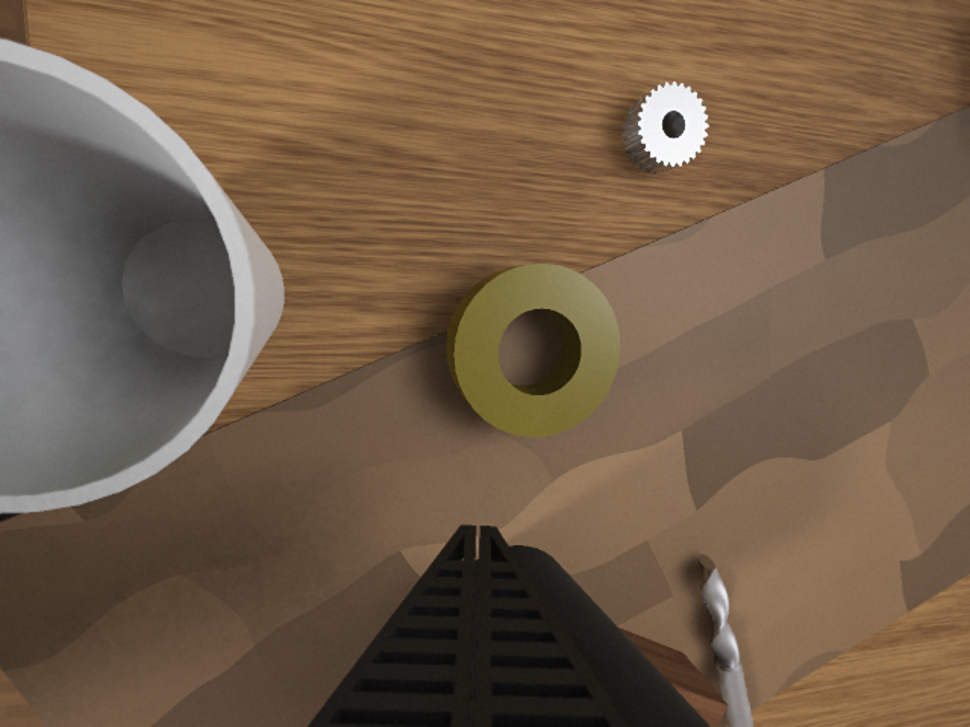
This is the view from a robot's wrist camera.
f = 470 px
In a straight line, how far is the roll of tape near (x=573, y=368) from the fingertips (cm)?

About 7.3cm.

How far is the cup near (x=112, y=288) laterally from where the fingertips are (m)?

0.117m to the left.

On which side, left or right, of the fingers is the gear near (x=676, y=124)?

Right.

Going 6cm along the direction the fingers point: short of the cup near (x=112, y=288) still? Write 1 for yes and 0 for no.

0

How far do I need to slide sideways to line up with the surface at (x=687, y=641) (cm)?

10.1cm to the right.

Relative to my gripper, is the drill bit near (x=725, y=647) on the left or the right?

Right.

